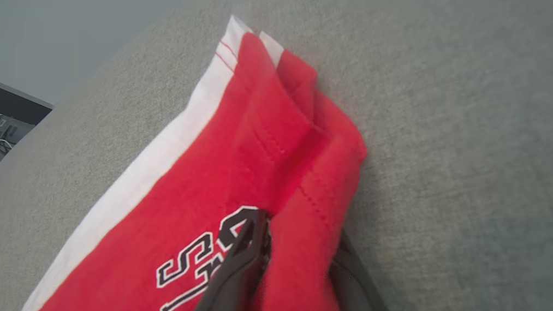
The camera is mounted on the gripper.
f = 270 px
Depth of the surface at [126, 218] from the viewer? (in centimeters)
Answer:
13.5 cm.
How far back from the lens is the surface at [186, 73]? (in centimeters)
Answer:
14.5 cm.
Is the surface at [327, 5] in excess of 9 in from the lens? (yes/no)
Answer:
No.
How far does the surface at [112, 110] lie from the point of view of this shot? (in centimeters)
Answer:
18.3 cm.
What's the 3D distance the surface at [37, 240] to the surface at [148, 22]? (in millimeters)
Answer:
174 mm.
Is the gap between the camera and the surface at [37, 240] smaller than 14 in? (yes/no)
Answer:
Yes.
